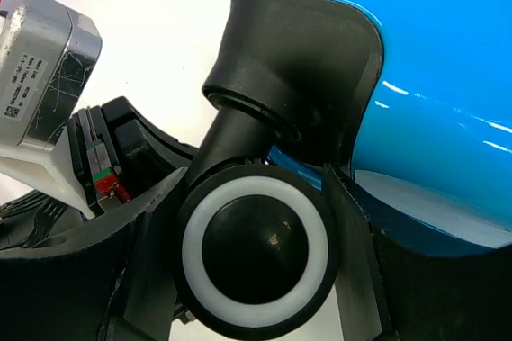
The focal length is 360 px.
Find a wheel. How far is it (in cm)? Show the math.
Location: (253, 246)
Edge pixels: (175, 251), (336, 251)
Size in the image = 336 − 175 = 161 px
True size ≈ 4.7 cm
Depth = focal length × true size / size in the image = 360 × 4.7 / 161 = 10.5 cm
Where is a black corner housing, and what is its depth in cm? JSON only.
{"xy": [305, 62], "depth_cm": 12.1}
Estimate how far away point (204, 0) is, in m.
0.453
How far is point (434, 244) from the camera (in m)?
0.068
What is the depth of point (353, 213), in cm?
9.5
